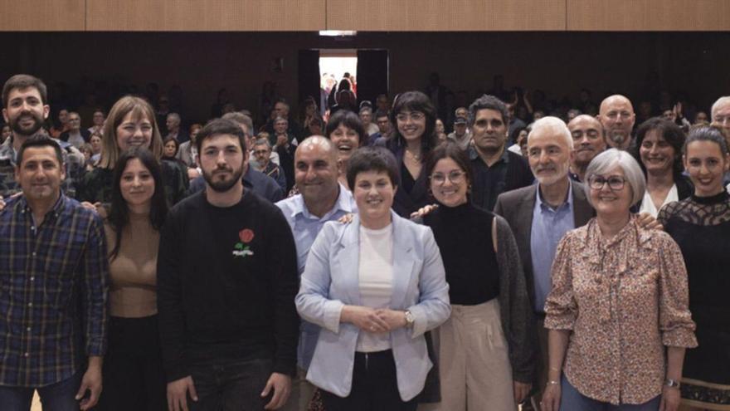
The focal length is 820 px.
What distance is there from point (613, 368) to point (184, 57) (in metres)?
10.9

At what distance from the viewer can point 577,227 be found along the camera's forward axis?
11.3 feet

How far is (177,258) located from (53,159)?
0.62m

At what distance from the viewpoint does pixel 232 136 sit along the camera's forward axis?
3.15 meters

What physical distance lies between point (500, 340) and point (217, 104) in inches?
379

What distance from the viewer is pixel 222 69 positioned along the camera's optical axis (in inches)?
510

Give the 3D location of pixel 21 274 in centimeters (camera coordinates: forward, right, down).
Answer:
(307, -130, 26)

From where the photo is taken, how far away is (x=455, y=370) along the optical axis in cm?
319

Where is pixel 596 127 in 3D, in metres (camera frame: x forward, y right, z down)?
(4.15, 1.18, -0.40)

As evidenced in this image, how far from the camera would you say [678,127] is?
3.78 m

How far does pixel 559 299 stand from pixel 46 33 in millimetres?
11294

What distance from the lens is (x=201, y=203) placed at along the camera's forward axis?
3.17 m

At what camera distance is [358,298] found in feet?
9.88

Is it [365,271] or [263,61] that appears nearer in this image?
[365,271]

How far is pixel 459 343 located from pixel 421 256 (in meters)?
0.40

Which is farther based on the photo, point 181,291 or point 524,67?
point 524,67

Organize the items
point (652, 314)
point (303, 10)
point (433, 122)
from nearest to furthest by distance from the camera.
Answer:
point (652, 314) → point (433, 122) → point (303, 10)

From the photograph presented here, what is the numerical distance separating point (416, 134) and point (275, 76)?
8.88 m

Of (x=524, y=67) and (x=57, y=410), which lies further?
(x=524, y=67)

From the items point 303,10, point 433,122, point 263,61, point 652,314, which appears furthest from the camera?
point 263,61

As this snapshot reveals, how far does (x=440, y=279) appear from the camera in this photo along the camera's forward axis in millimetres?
3076

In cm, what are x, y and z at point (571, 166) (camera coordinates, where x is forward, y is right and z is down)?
(420, 106, -20)

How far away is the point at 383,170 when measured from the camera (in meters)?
3.05
